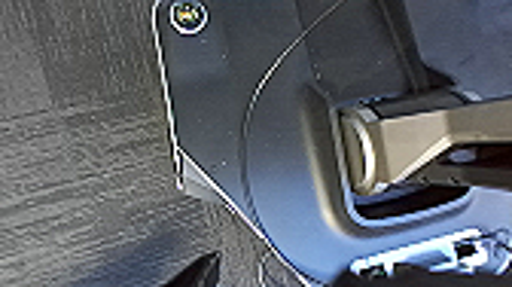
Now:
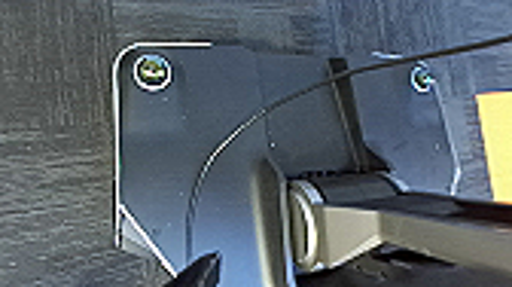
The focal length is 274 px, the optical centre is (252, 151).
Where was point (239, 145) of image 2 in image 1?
[282, 77]
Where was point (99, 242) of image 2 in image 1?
[165, 196]
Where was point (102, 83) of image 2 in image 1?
[145, 49]
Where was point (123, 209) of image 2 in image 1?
[180, 150]
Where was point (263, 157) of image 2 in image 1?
[308, 85]
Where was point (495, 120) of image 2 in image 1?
out of view
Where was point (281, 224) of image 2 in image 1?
[335, 153]
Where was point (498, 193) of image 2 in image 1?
out of view
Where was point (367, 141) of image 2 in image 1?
[425, 59]
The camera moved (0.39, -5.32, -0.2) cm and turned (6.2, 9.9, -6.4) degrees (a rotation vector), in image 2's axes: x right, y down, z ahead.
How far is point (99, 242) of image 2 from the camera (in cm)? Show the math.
In image 1: (165, 196)
Lens distortion: small
Corrected for the turn = (165, 196) rotated by (-6.2, -9.9, 6.4) degrees = (100, 218)
Shift in y = 218 - 242 = -24 px
Pixels from centre = 218 - 151 = 67 px
Depth = (focal length * move down - pixels from centre * move ahead) / shift = (274 * (-5.32) - 67 * (-0.2)) / (-24) = (-1457.68 - (-13.4)) / (-24) = -1444.28 / (-24) = 60.2 cm
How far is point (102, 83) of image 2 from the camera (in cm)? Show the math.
In image 1: (145, 49)
Lens distortion: small
Corrected for the turn = (145, 49) rotated by (-6.2, -9.9, 6.4) degrees = (103, 60)
Shift in y = 60 - 83 = -23 px
Pixels from centre = 60 - 151 = -91 px
Depth = (focal length * move down - pixels from centre * move ahead) / shift = (274 * (-5.32) - (-91) * (-0.2)) / (-23) = (-1457.68 - 18.2) / (-23) = -1475.88 / (-23) = 64.2 cm
